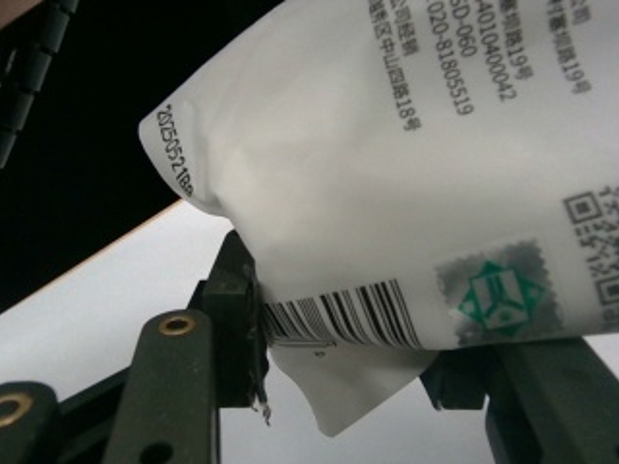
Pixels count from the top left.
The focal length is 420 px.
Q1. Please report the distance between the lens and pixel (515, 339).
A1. 65 mm

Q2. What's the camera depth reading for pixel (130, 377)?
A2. 58 mm

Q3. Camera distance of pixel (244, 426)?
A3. 188 mm

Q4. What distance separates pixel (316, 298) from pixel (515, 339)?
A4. 32 mm

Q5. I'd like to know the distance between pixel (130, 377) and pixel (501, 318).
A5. 55 mm

